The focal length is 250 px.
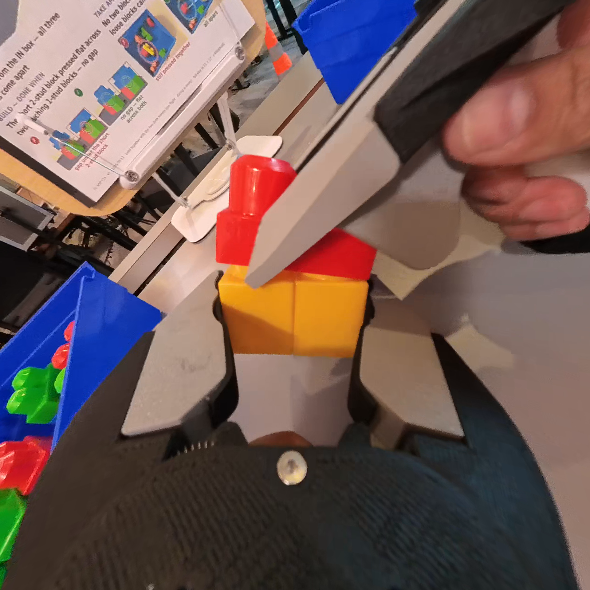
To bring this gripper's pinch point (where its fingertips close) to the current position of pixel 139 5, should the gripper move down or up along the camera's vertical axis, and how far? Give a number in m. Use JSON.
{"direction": "up", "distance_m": 0.273}

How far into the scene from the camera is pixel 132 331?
0.265m

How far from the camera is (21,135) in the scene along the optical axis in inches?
9.31

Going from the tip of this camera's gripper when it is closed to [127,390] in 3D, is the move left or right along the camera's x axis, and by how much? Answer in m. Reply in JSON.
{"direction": "left", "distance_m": 0.046}

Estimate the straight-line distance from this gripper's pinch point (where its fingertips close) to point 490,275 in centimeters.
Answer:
12.5

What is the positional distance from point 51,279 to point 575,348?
2217 mm

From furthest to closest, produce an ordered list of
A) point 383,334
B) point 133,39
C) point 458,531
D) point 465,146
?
point 133,39 → point 383,334 → point 465,146 → point 458,531

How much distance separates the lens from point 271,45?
142.5cm

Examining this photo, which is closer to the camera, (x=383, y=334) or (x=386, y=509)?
(x=386, y=509)

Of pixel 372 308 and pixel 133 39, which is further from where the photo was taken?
pixel 133 39

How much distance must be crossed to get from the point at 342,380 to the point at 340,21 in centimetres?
35.4

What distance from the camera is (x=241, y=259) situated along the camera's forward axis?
0.097 metres

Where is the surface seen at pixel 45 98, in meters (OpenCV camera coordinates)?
(-0.238, -0.188, 0.236)

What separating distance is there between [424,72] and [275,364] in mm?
195

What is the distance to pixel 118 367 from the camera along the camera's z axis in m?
0.075

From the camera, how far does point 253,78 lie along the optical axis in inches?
142.21

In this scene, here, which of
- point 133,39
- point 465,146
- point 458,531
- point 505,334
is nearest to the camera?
point 458,531

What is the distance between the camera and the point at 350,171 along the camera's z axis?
0.065 metres

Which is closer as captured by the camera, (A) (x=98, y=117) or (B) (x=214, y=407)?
(B) (x=214, y=407)

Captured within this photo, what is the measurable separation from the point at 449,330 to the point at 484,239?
0.231 ft

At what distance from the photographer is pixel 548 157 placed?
0.068m

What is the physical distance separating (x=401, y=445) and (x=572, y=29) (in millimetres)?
114

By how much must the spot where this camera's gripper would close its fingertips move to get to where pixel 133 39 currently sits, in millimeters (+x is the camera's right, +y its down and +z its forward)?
(-163, -244, 98)

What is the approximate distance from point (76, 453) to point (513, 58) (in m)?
0.146

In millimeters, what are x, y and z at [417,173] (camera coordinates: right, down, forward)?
(38, -38, 77)

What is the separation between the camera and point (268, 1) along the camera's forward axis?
10.921 ft

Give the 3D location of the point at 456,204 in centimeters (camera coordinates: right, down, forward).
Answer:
(5.4, -3.1, 8.3)
